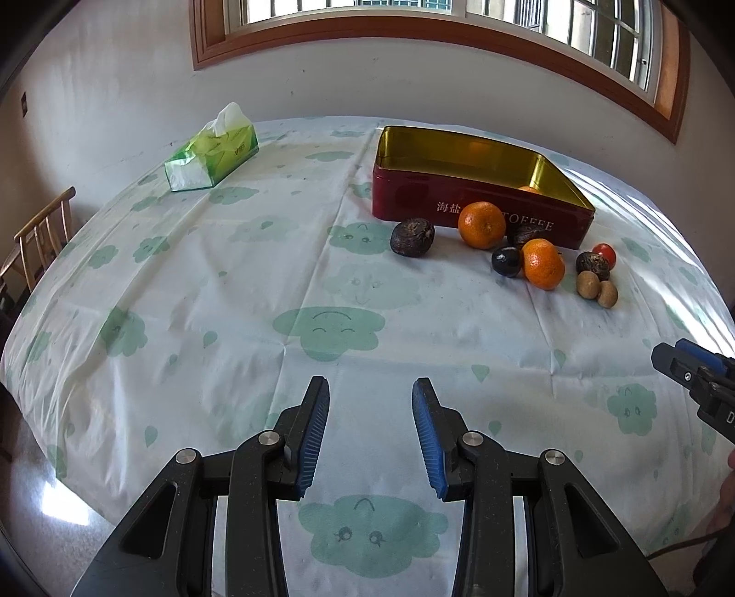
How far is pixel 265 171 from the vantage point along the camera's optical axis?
1.105 feet

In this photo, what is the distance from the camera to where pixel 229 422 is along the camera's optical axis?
0.13 meters

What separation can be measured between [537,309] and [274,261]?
210 millimetres

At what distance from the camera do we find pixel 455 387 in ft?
0.49

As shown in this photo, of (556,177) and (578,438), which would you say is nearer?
(578,438)

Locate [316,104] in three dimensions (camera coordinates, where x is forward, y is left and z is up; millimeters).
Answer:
(613, 143, 564)

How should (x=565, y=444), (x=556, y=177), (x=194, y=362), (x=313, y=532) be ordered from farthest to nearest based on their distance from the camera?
(x=556, y=177) → (x=194, y=362) → (x=565, y=444) → (x=313, y=532)

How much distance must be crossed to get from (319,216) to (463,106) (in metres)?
0.60

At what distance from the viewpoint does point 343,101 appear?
0.60 metres

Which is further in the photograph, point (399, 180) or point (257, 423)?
point (399, 180)

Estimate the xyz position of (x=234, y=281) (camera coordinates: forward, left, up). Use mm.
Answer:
(202, 105, 23)

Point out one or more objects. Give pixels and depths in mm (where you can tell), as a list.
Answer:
- cloud-print tablecloth (322, 322): 179 mm
- red toffee tin (414, 202): 236 mm
- green tissue pack (212, 154): 294 mm
- small black fruit (506, 262): 197 mm
- wooden chair (42, 234)

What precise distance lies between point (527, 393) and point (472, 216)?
0.14 meters

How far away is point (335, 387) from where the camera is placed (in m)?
0.15

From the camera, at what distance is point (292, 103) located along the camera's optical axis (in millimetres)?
613

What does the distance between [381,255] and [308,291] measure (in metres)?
0.07

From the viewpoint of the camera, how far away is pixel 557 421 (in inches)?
5.22

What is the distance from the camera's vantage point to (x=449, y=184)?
21.7 centimetres
